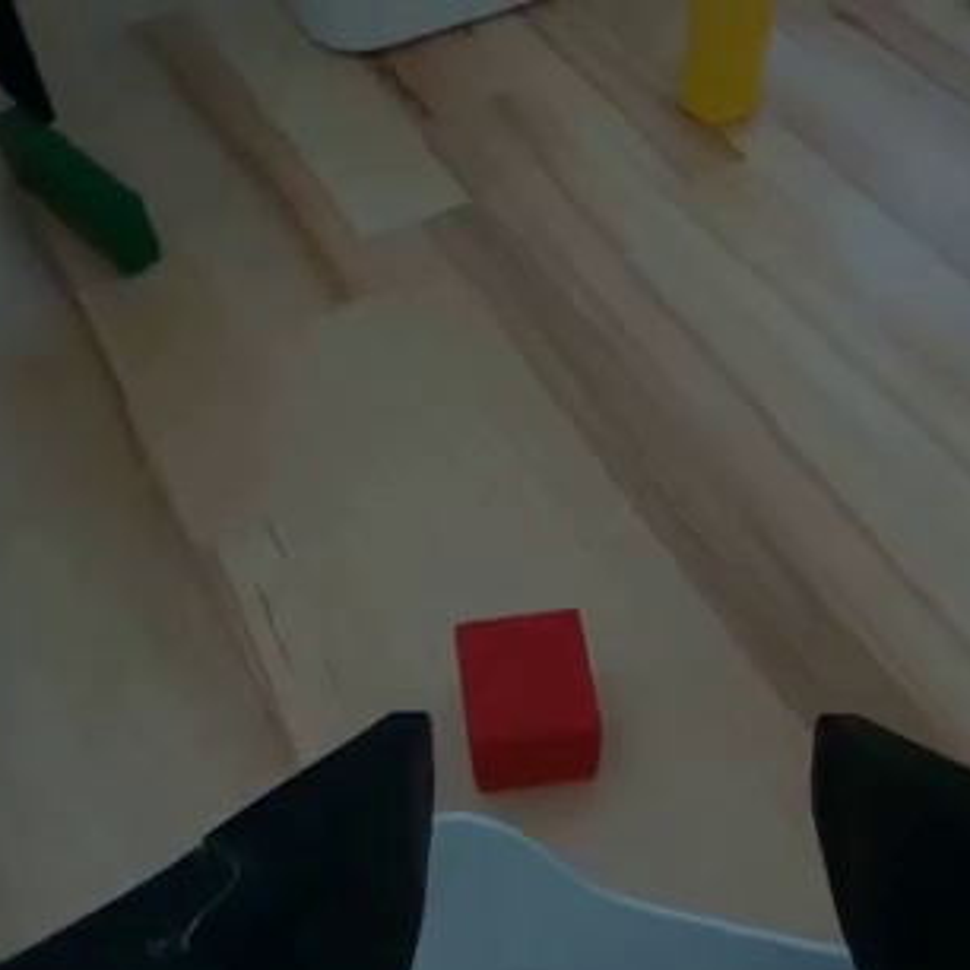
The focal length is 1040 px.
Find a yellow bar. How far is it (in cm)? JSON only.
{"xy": [708, 90], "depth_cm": 37.1}
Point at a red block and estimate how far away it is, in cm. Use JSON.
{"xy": [527, 676], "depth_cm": 22.7}
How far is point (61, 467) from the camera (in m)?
0.299
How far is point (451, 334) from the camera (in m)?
0.324
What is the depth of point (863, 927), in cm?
9.3
